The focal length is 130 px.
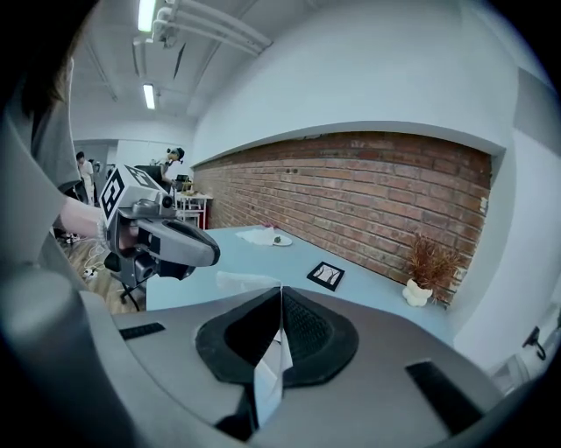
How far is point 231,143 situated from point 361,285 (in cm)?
168.4

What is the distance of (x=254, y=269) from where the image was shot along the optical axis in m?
0.478

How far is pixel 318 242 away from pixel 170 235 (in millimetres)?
760

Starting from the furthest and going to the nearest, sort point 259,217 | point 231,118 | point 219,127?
1. point 219,127
2. point 231,118
3. point 259,217

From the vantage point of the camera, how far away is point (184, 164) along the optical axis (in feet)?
11.406

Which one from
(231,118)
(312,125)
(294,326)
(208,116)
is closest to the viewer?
(294,326)

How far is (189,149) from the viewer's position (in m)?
3.426

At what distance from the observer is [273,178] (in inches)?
41.26

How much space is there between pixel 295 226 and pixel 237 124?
128.2 centimetres

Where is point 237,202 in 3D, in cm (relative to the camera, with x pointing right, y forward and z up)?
(-52.0, 150.4, 24.3)

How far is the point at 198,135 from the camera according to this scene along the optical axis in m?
2.879

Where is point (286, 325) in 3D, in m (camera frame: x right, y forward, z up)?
(0.003, 0.089, -0.081)

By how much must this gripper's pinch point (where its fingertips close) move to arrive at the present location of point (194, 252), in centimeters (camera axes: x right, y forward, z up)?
(-8.8, 1.9, 2.1)

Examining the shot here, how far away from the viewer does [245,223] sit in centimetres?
138.7

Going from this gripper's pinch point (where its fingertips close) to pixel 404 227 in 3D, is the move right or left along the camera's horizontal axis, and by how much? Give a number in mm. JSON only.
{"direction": "right", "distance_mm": 549}

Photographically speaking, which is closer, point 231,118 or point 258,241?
point 258,241

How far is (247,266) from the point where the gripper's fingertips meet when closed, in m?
0.420

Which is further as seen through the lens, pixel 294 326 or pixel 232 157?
pixel 232 157

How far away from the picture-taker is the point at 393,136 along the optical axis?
0.449m

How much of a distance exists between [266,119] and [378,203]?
979 millimetres

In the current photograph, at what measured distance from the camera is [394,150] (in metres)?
0.462

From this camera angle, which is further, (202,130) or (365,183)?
(202,130)

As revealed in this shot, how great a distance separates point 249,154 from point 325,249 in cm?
120.5

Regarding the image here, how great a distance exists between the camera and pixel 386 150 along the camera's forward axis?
48.7 centimetres

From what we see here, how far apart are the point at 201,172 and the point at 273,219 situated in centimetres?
304.5

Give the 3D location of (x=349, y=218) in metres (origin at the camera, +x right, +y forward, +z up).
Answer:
(0.352, 0.653, 0.025)

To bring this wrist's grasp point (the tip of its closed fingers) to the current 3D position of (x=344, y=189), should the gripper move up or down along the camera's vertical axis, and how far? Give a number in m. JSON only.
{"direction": "up", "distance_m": 0.234}
